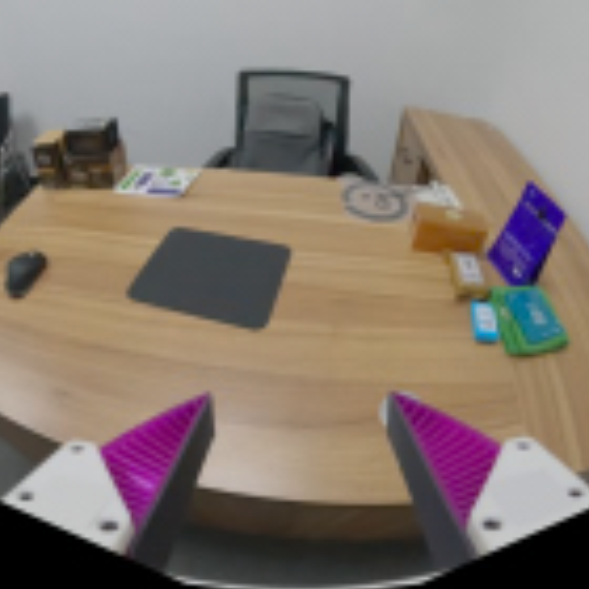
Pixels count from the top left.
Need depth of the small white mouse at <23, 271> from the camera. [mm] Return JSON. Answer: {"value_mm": 564}
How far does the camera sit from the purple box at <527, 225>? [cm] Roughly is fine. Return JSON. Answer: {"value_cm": 62}
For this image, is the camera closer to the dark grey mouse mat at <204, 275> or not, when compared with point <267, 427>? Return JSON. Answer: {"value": false}
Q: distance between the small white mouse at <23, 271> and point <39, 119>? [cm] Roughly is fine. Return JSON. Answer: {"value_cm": 210}
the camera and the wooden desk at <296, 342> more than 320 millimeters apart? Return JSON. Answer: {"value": true}
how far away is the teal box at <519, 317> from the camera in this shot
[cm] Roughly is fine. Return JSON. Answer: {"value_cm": 57}
